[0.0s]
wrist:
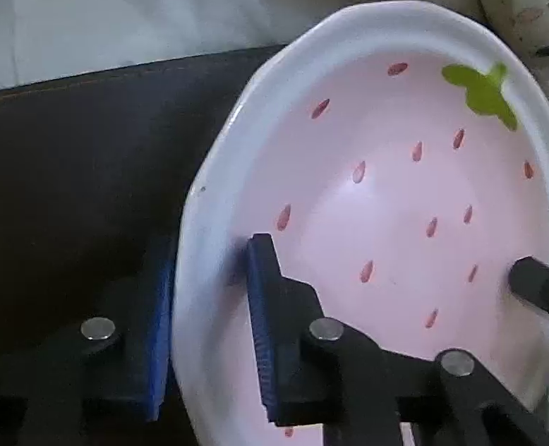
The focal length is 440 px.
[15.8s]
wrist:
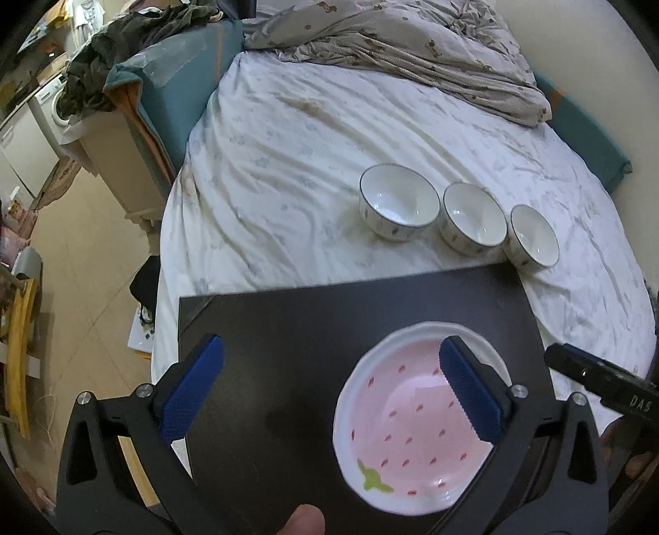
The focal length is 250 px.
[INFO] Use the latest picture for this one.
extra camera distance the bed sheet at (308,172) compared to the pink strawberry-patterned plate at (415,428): 0.177 metres
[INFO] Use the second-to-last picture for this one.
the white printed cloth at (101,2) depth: 0.115 metres
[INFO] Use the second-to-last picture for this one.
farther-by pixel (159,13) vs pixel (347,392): 0.054 metres
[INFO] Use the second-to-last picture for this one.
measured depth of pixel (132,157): 0.121 metres
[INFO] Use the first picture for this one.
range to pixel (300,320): 0.092 metres
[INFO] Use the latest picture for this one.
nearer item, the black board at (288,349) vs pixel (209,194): The black board at (288,349)
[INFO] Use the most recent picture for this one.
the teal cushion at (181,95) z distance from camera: 0.312 metres
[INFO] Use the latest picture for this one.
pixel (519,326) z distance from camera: 0.287 metres
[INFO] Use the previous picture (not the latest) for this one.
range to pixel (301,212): 0.143 metres
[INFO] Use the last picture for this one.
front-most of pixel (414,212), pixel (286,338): Pixel (286,338)
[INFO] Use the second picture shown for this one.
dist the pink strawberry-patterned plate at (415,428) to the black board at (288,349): 0.156 metres
